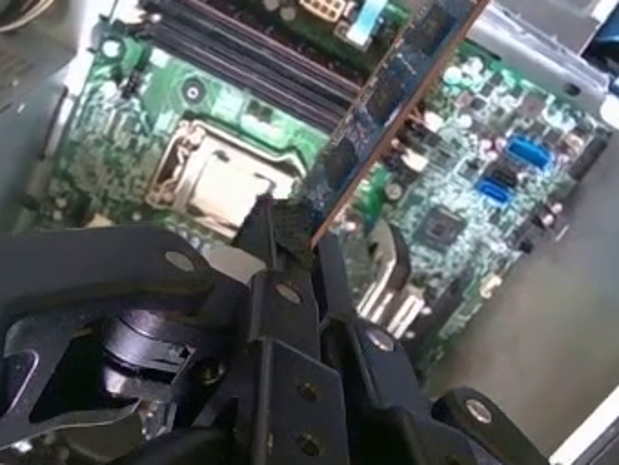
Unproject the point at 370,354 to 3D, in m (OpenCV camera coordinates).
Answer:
(0.010, 0.021, 0.121)

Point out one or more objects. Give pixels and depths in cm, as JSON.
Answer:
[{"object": "ram", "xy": [399, 90], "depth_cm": 14.5}]

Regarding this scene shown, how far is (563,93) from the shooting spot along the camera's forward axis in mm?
368

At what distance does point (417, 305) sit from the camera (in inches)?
15.60

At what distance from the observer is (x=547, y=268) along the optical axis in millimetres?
373

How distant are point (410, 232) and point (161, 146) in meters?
0.140

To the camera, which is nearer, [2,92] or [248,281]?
[248,281]

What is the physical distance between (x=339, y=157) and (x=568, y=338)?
21.9 cm

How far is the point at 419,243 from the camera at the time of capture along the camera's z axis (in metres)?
0.395

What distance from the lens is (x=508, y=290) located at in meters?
0.399

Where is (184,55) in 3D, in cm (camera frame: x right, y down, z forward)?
(-6.0, -8.4, 34.6)

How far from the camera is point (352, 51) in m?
0.347

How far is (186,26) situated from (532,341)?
0.739 ft

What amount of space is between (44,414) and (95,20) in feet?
0.973

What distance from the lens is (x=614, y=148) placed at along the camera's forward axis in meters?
0.367

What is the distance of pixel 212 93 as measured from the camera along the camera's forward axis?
0.360m

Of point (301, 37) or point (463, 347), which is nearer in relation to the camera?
point (301, 37)
